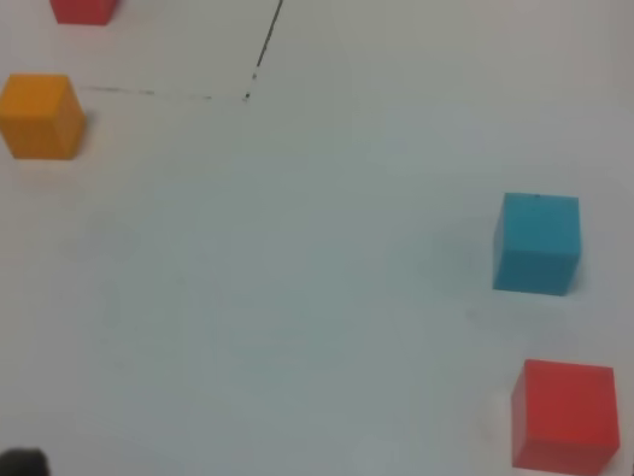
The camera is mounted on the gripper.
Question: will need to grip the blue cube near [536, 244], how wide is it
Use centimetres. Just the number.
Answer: 4.4

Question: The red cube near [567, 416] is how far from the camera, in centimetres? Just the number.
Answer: 33.7

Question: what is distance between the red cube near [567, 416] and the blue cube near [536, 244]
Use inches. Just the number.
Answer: 4.0

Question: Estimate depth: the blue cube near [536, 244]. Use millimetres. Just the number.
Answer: 395

